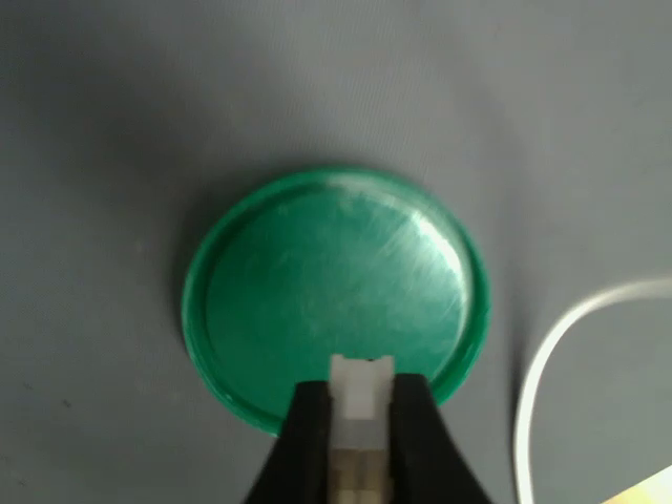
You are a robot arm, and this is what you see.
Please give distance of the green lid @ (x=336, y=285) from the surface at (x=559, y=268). They're about 64 mm apart.
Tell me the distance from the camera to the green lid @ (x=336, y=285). Looks like 180 mm.
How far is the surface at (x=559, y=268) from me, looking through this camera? I'd estimate 184 mm.
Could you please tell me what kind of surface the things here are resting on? A plain grey surface
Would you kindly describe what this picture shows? A round green lid-like object lies on a grey surface below a gripper, with a white cable-like strip curving along the right side.
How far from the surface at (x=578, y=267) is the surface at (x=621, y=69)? Just about 55 mm.
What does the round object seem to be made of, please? Shiny plastic, it seems
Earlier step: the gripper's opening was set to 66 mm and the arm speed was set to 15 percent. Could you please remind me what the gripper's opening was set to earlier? The gripper's opening was set to 66 mm.
